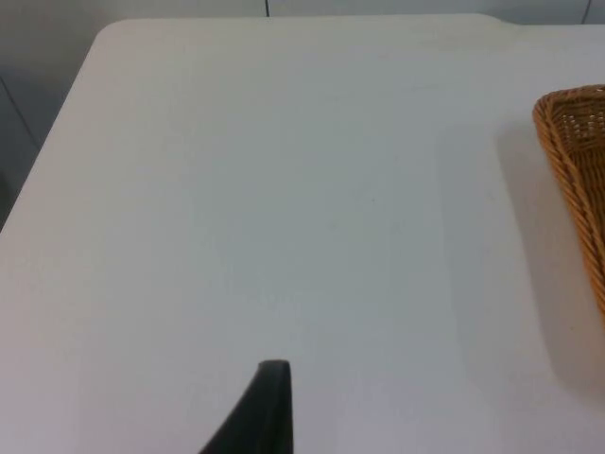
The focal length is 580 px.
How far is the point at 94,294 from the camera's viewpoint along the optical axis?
18.98 inches

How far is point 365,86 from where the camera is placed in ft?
2.187

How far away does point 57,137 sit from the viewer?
0.617m

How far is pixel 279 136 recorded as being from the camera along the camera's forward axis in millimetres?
611

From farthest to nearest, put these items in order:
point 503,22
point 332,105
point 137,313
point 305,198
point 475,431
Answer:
point 503,22 > point 332,105 > point 305,198 > point 137,313 > point 475,431

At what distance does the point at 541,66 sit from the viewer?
68.2cm

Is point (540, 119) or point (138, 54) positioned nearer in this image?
point (540, 119)

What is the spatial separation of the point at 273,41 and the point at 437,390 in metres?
0.495

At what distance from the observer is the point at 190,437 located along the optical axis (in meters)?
0.401

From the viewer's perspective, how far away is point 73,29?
0.800 m

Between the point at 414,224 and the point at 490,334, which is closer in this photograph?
the point at 490,334

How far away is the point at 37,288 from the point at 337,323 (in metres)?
0.251

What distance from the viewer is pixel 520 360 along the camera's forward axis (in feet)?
1.422

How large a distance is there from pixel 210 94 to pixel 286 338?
33.6 cm

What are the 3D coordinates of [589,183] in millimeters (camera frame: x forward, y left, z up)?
(537, -260, 49)

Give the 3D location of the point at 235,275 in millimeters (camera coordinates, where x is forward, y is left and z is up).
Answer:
(491, 60, -32)

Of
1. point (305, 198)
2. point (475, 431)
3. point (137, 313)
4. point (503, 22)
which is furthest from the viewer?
point (503, 22)

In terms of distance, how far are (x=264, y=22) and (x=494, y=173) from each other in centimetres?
38.0

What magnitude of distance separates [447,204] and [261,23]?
38.5cm

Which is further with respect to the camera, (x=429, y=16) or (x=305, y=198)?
(x=429, y=16)

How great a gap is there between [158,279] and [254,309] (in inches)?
3.51

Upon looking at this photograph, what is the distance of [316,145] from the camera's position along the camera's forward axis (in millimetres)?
601

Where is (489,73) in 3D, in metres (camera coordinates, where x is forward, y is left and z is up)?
(0.676, -0.212, 0.190)
